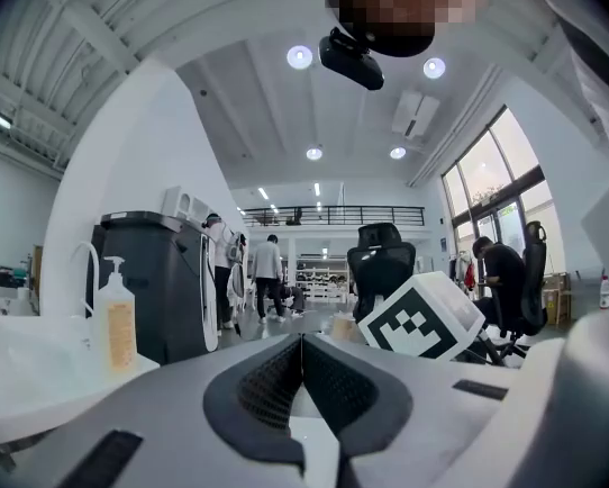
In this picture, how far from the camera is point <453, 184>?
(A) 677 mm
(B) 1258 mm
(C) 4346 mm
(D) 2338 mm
C
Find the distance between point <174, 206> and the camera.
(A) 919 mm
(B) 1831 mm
B
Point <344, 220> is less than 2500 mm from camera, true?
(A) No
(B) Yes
A
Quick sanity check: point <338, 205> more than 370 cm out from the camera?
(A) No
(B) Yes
B
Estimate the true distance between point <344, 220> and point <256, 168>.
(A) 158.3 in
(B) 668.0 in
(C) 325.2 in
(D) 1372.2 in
A
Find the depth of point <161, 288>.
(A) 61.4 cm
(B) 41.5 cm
A
